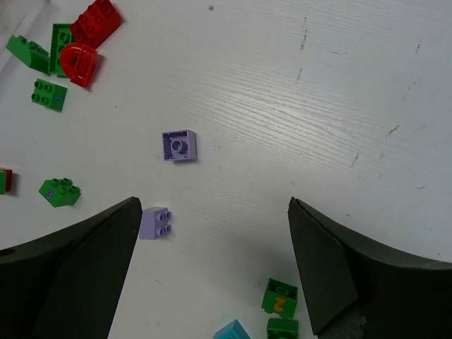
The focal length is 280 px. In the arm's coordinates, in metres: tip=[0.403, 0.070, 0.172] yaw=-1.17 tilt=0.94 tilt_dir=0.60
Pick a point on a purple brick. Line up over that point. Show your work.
Purple brick: at (155, 223)
Going straight down, the gripper lands at: (258, 192)
Offset right in the image: about -0.109 m
Offset up in the image: about -0.034 m
Image right, in the arm's axes = (cos(yaw), sin(yaw)) = (cos(-1.17), sin(-1.17)) = (0.390, -0.921)
Image up, in the arm's axes = (-sin(yaw), cos(yaw)) = (0.921, 0.390)
Move = offset right * image right + offset up * image up = -0.109 * (0.390, -0.921) + (-0.034) * (0.921, 0.390) = (-0.074, 0.087) m
Goal = tip + move = (0.403, 0.070) + (-0.074, 0.087) = (0.329, 0.157) m
Distance to move = sqrt((-0.074)^2 + 0.087^2) = 0.114 m
Already lined up (within 0.02 m)? 0.114 >= 0.02, so no
